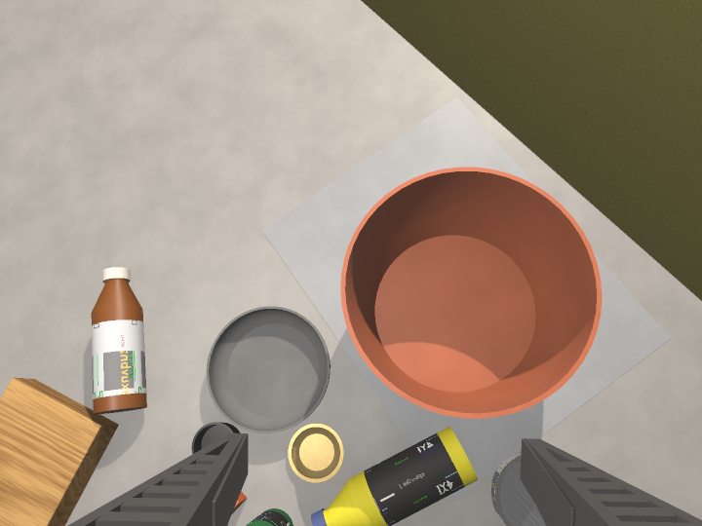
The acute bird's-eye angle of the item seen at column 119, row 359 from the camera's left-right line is 82 deg.
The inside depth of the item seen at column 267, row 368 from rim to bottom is 2.7 centimeters.
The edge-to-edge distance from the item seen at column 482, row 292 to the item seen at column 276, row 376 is 4.6 centimeters.
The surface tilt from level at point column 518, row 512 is 0 deg.
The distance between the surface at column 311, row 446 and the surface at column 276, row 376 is 8.7 centimeters.
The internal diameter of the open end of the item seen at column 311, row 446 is 5.4 centimeters.
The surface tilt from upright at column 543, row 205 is 1 deg.
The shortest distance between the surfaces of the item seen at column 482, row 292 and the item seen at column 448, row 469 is 2.3 centimeters.
